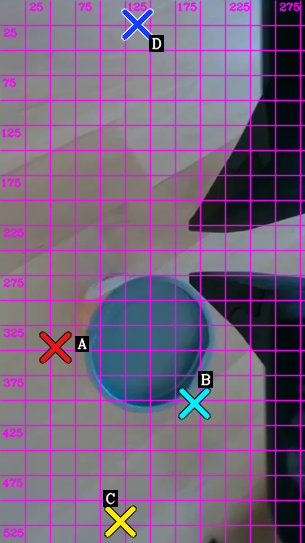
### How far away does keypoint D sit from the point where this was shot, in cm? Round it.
Maybe 19 centimetres.

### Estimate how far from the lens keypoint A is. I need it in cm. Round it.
Depth: 18 centimetres.

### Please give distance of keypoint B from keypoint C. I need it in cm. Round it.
Close to 9 centimetres.

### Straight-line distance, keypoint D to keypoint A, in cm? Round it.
It comes to 21 centimetres.

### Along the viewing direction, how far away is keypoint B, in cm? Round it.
21 centimetres, roughly.

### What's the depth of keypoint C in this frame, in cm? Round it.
Estimated at 20 centimetres.

